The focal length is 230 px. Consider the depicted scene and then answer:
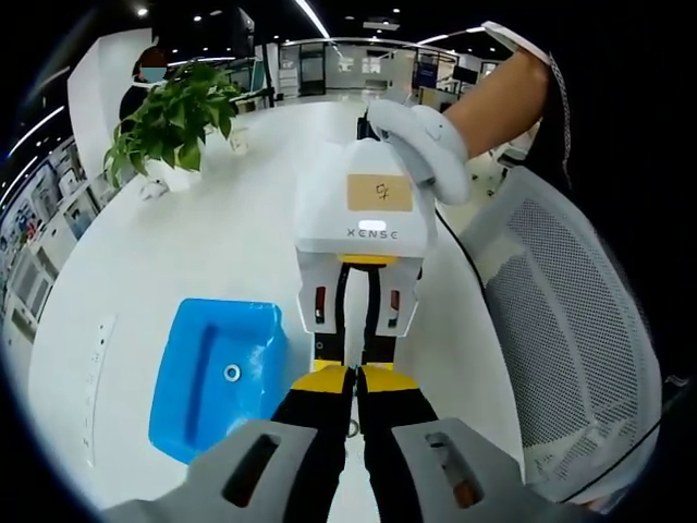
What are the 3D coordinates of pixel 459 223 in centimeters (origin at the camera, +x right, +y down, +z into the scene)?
(79.7, -29.7, 158.7)

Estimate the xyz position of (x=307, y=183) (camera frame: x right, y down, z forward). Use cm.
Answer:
(-2.0, -3.5, 9.5)

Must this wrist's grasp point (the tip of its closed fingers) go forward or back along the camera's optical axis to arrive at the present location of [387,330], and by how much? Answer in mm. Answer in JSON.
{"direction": "forward", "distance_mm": 45}

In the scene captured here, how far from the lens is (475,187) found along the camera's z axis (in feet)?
6.507

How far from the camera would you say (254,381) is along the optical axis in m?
0.197

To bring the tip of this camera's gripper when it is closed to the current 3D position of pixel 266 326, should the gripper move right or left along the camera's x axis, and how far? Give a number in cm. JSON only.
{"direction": "left", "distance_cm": 9.4}

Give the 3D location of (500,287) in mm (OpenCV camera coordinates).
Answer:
(219, 35, 291)

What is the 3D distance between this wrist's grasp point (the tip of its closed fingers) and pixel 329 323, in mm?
52

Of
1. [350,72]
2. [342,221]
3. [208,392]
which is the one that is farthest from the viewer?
[350,72]

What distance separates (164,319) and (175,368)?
11.1 centimetres

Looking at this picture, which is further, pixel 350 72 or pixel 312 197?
pixel 350 72

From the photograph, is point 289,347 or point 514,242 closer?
point 289,347

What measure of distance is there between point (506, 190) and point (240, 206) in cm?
46.6

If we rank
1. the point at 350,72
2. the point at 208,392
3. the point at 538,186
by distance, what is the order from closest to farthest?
the point at 208,392, the point at 538,186, the point at 350,72

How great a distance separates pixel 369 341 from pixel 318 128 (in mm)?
870

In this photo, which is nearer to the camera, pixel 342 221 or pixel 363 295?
pixel 342 221

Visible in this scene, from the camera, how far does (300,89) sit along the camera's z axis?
4.607 meters

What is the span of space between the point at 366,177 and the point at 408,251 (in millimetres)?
34

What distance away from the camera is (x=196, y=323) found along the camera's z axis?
0.212 meters

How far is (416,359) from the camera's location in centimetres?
22.0

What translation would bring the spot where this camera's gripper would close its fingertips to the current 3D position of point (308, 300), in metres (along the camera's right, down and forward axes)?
(-0.035, -0.033, 0.044)

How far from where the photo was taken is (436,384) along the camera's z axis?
20.0 centimetres

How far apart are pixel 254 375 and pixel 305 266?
0.140 meters

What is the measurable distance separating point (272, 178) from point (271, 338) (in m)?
0.415

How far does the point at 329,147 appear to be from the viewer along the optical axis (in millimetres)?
97

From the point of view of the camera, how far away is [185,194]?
46.1cm

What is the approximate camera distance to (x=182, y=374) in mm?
171
